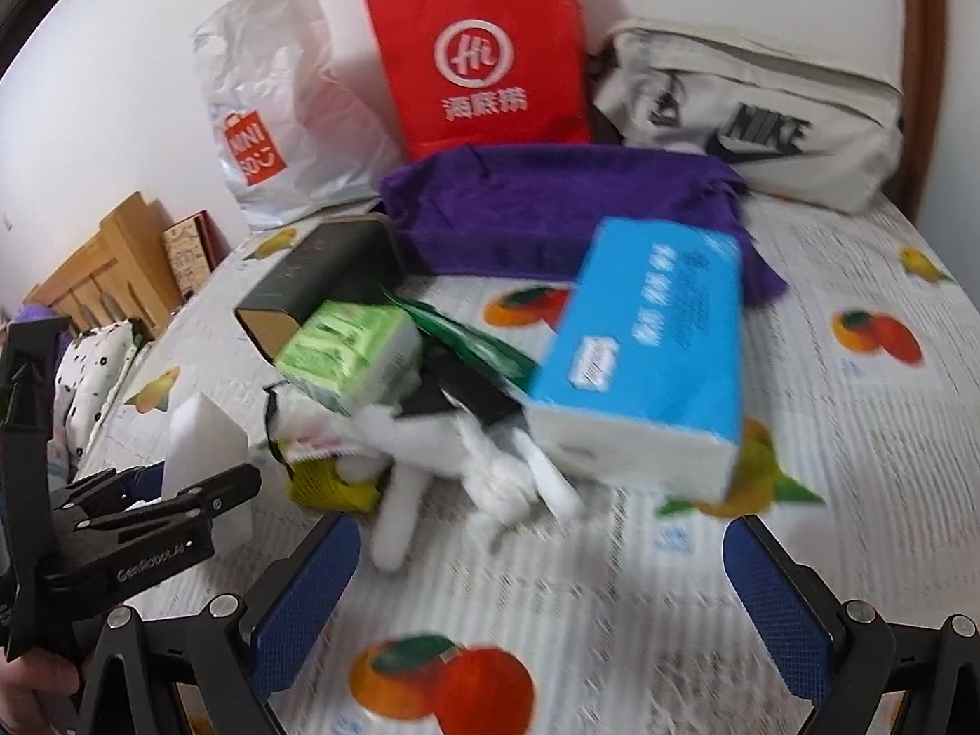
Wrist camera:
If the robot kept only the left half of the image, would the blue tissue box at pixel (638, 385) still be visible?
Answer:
No
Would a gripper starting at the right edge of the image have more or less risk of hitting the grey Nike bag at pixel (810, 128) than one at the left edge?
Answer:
More
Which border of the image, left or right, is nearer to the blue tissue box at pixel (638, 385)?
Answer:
Right
